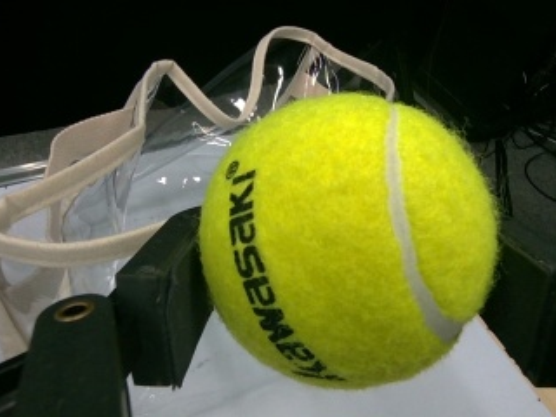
Query: Depth reading at the point at (306, 47)?
[1] 2 in [2] 4 in [3] 14 in [4] 7 in
Result: 3
Query: Q: distance between the point at (101, 153) and the point at (358, 223)?
[1] 27 in [2] 13 in [3] 6 in [4] 3 in
Result: 3
Query: Checking: how far is the point at (70, 113) from my camera right now?
[1] 26 in [2] 49 in
Result: 2
Query: i need the depth for the point at (358, 223)
No need to be exact.
Result: 2 in
Query: What's the depth to the point at (391, 329)? No need to be exact.
Result: 2 in
Query: What depth would a depth sensor at the camera report for the point at (179, 240)?
[1] 3 in [2] 7 in
Result: 1
Query: Which is more close to camera, the point at (117, 66) or the point at (101, 153)?
[1] the point at (117, 66) [2] the point at (101, 153)
Result: 2
